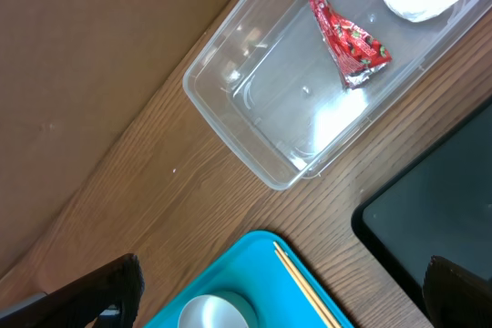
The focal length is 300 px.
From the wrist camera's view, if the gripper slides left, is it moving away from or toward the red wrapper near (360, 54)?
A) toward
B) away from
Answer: B
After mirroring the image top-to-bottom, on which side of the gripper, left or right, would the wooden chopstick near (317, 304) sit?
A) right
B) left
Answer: A
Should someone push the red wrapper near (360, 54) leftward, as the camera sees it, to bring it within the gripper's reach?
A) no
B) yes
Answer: B
